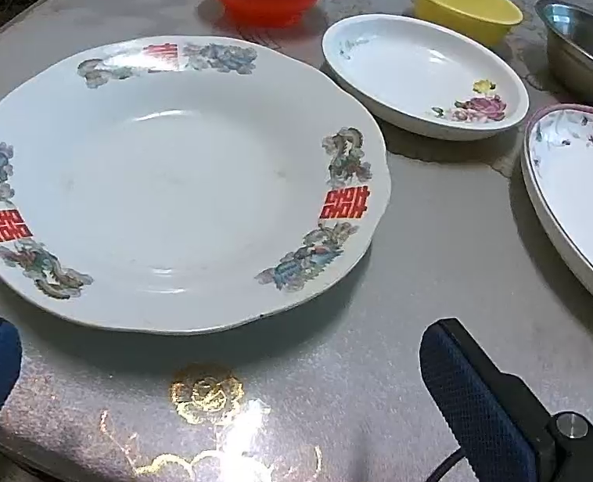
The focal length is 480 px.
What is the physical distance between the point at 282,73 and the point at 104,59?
4.15 inches

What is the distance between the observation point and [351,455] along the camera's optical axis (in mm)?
167

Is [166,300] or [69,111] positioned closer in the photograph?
[166,300]

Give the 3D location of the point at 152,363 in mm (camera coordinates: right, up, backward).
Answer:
(-55, -49, -179)

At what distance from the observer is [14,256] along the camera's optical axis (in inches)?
6.26

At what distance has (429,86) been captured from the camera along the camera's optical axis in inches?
13.04

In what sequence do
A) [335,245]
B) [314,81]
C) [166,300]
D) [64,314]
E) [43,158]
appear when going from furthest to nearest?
[314,81], [43,158], [335,245], [166,300], [64,314]

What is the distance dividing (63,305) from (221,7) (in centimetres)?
33.6

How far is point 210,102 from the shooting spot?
264 millimetres

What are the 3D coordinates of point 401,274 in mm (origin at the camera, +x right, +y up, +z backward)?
(50, -16, -225)

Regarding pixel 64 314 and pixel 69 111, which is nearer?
pixel 64 314

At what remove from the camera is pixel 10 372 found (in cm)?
9.5

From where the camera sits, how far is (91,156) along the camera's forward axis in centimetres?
23.2

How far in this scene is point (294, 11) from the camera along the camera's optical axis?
0.359 m

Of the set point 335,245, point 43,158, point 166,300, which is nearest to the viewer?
point 166,300

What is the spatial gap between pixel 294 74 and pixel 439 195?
107 millimetres

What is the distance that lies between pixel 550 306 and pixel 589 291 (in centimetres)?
2.2

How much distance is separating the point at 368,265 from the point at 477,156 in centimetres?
12.6

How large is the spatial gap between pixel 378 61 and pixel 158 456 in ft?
0.989

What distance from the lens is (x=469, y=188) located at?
27.1 cm

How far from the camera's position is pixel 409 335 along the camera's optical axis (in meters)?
0.204

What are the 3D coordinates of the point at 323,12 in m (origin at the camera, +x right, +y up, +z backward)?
(0.030, 0.206, -0.406)
